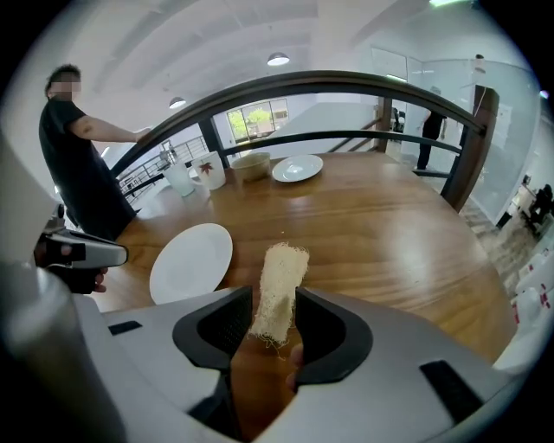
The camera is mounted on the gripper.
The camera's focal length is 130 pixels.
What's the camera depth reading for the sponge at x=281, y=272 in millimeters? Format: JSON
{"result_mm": 120}
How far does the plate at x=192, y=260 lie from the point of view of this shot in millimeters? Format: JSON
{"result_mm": 182}
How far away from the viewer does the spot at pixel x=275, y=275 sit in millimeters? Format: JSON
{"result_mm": 120}
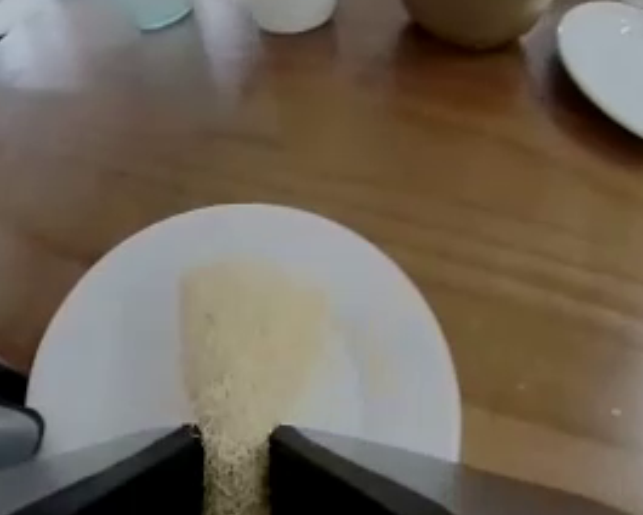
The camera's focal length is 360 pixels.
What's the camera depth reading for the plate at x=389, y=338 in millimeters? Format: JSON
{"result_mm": 121}
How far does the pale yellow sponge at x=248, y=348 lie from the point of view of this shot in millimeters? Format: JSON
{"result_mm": 102}
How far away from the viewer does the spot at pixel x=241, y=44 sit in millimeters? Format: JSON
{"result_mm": 234}
